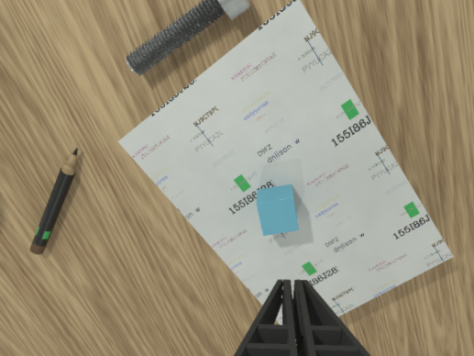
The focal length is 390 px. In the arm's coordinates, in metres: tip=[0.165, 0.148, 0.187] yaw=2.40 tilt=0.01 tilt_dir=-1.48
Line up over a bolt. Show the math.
Bolt: at (191, 23)
Spot straight below the gripper: (279, 149)
Offset right in the picture ≈ -0.059 m
Offset up in the picture ≈ 0.076 m
Picture right, in the arm's axes = (cos(yaw), sin(yaw)) = (cos(2.40), sin(2.40)) = (-0.737, 0.675)
Picture up, in the arm's axes = (-sin(yaw), cos(yaw)) = (-0.675, -0.737)
Move = offset right · picture right + offset up · picture up = -0.059 · (-0.737, 0.675) + 0.076 · (-0.675, -0.737) = (-0.008, -0.096) m
New position = tip + move = (0.165, 0.148) + (-0.008, -0.096) = (0.157, 0.052) m
Distance to move = √((-0.008)² + (-0.096)²) = 0.096 m
Lined up before the move (within 0.02 m)? 0.096 ≥ 0.02, so no
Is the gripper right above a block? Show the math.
Block: at (277, 210)
Spot straight below the gripper: (279, 149)
Offset right in the picture ≈ 0.000 m
Offset up in the picture ≈ -0.034 m
Picture right, in the arm's axes = (cos(yaw), sin(yaw)) = (cos(2.40), sin(2.40)) = (-0.737, 0.675)
Picture up, in the arm's axes = (-sin(yaw), cos(yaw)) = (-0.675, -0.737)
Move = offset right · picture right + offset up · picture up = 0.000 · (-0.737, 0.675) + (-0.034) · (-0.675, -0.737) = (0.023, 0.025) m
New position = tip + move = (0.165, 0.148) + (0.023, 0.025) = (0.188, 0.173) m
Distance to move = √(0.023² + 0.025²) = 0.034 m
Lined up (within 0.02 m)? 0.034 ≥ 0.02, so no
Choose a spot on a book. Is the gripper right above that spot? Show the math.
Book: at (300, 142)
Spot straight below the gripper: (279, 149)
Offset right in the picture ≈ 0.014 m
Offset up in the picture ≈ 0.005 m
Picture right, in the arm's axes = (cos(yaw), sin(yaw)) = (cos(2.40), sin(2.40)) = (-0.737, 0.675)
Picture up, in the arm's axes = (-sin(yaw), cos(yaw)) = (-0.675, -0.737)
Move = offset right · picture right + offset up · picture up = 0.014 · (-0.737, 0.675) + 0.005 · (-0.675, -0.737) = (-0.014, 0.006) m
New position = tip + move = (0.165, 0.148) + (-0.014, 0.006) = (0.151, 0.154) m
Distance to move = √((-0.014)² + 0.006²) = 0.015 m
Lined up (within 0.02 m)? 0.015 < 0.02, so yes
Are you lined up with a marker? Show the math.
Marker: at (54, 205)
Spot straight below the gripper: (279, 149)
Offset right in the picture ≈ -0.178 m
Offset up in the picture ≈ -0.057 m
Picture right, in the arm's axes = (cos(yaw), sin(yaw)) = (cos(2.40), sin(2.40)) = (-0.737, 0.675)
Picture up, in the arm's axes = (-sin(yaw), cos(yaw)) = (-0.675, -0.737)
Move = offset right · picture right + offset up · picture up = -0.178 · (-0.737, 0.675) + (-0.057) · (-0.675, -0.737) = (0.170, -0.078) m
New position = tip + move = (0.165, 0.148) + (0.170, -0.078) = (0.335, 0.070) m
Distance to move = √(0.170² + (-0.078)²) = 0.187 m
Lined up (within 0.02 m)? 0.187 ≥ 0.02, so no
